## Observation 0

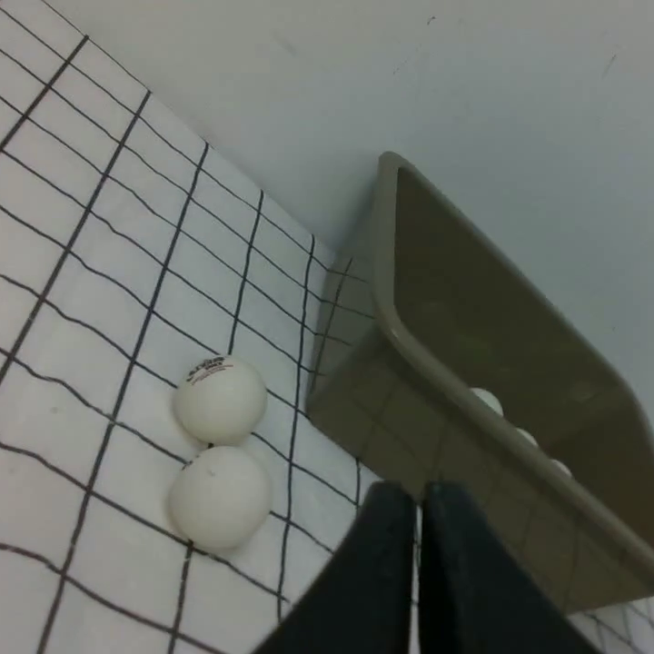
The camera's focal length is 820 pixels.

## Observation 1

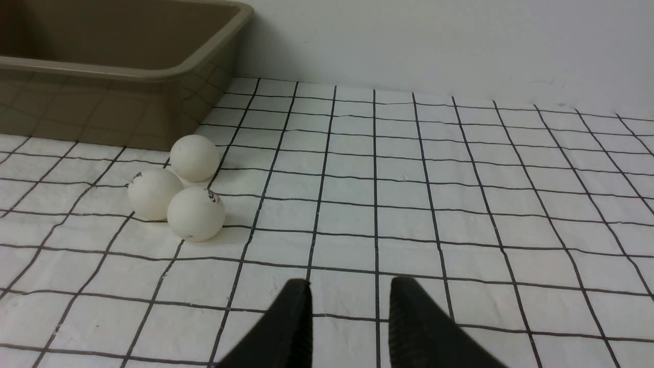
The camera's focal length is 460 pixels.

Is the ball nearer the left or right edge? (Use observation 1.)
Left

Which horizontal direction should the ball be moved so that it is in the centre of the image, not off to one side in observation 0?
Right

